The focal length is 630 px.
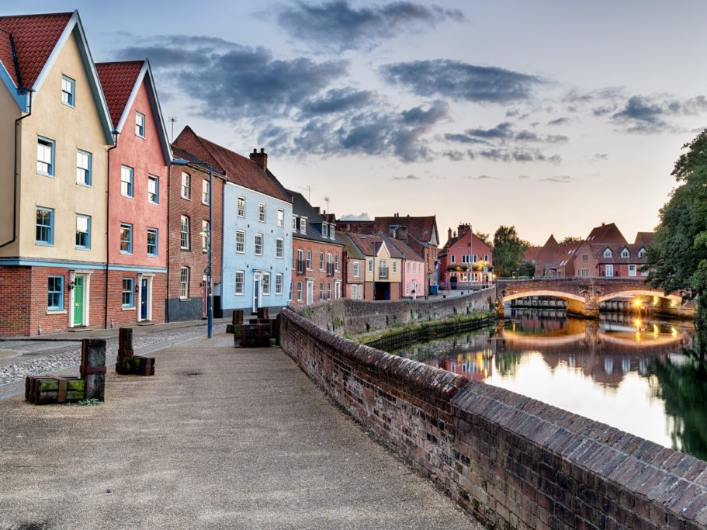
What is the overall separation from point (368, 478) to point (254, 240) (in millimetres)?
35584

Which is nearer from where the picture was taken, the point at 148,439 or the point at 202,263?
the point at 148,439

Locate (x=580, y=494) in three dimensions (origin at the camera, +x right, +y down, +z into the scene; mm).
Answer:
(1422, 1437, 3906)

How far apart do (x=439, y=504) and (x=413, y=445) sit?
110cm

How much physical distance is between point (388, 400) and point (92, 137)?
22.9 metres

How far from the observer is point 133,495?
19.4 ft

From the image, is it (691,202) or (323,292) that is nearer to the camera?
(691,202)

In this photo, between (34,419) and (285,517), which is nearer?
(285,517)

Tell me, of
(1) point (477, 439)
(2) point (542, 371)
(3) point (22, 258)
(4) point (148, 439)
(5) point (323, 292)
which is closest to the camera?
(1) point (477, 439)

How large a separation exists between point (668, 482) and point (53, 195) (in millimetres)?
24510

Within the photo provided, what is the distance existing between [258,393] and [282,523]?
6.17 metres

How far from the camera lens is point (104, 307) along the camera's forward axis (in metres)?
26.7

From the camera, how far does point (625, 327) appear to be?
193 feet

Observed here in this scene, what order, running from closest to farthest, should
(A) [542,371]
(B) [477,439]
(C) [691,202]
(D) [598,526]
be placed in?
(D) [598,526] → (B) [477,439] → (A) [542,371] → (C) [691,202]

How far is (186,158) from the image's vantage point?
3547 cm

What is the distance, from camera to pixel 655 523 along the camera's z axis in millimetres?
3314

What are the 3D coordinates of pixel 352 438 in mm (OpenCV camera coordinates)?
(-9, 2217, 8065)

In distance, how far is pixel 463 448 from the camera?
5538mm

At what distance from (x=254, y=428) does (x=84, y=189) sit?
20300mm

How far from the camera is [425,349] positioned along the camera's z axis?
38.7 m

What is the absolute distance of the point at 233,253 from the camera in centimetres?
3858

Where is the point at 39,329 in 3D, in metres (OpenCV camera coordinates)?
(-11.10, 2.28, 22.51)

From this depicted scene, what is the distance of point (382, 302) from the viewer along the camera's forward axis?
4059 centimetres
